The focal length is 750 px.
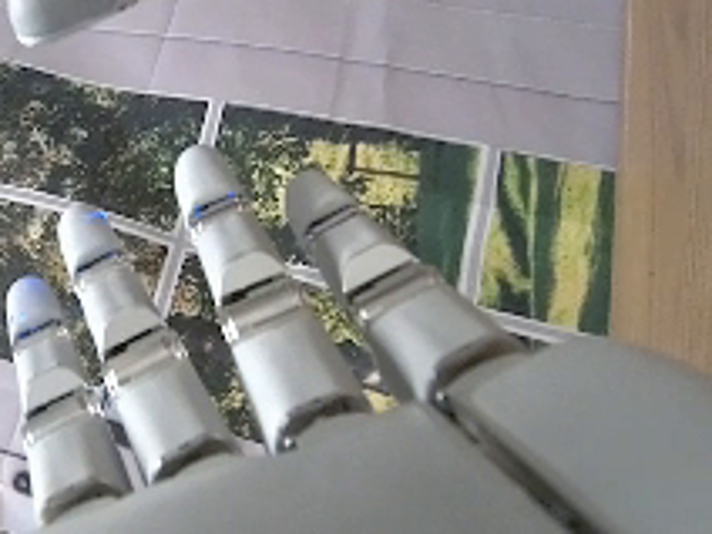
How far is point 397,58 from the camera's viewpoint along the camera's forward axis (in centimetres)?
61.5

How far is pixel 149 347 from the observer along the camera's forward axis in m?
0.131

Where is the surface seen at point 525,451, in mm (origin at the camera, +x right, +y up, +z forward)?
(14, -16, 80)

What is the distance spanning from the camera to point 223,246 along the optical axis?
0.442 ft

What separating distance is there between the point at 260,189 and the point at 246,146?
0.036 meters

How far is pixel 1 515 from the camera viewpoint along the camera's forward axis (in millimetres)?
453

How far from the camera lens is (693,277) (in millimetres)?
468

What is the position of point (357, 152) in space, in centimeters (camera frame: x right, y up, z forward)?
(-0.5, 7.8, 58.6)

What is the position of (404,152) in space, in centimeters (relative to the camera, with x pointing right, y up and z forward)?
(2.8, 7.7, 59.0)

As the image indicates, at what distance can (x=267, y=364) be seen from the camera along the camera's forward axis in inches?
4.63

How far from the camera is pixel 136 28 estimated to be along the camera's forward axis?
608 mm

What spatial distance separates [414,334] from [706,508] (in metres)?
0.049

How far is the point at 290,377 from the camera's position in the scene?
11.4 cm

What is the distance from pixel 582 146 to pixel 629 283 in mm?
108

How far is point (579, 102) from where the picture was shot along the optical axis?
2.025 feet
